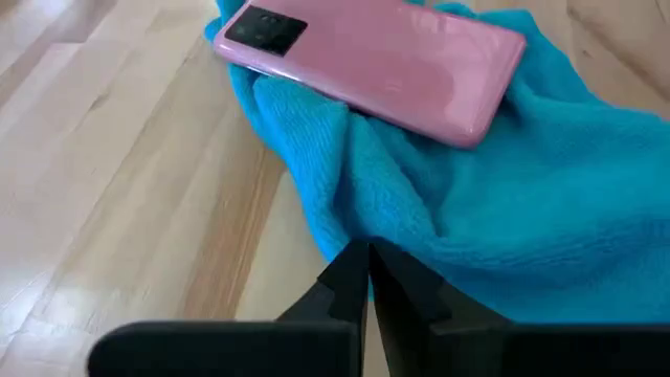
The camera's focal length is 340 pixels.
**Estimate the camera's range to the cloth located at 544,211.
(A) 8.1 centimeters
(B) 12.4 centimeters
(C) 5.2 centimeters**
(B)

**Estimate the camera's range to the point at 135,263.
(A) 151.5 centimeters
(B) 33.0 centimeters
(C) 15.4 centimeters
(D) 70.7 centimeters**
(C)

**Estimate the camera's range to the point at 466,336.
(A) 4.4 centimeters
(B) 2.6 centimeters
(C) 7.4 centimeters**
(A)

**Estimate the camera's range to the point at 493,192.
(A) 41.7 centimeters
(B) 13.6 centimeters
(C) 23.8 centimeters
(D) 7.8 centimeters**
(B)

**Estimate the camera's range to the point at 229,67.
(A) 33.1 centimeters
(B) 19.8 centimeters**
(B)

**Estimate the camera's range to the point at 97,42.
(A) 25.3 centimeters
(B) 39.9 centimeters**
(A)

